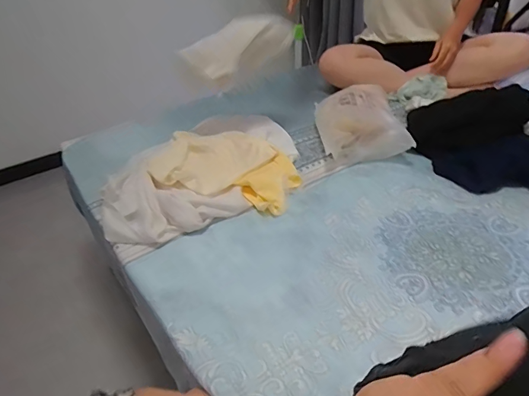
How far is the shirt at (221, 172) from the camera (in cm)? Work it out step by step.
Edges: (163, 148), (300, 185)
True span ~ 30.9 cm
Span in the image = sqrt((300 - 163)**2 + (185 - 148)**2) = 142 px
Focal length ~ 400 px
Distance = focal length * true span / span in the image = 400 * 30.9 / 142 = 87.0 cm
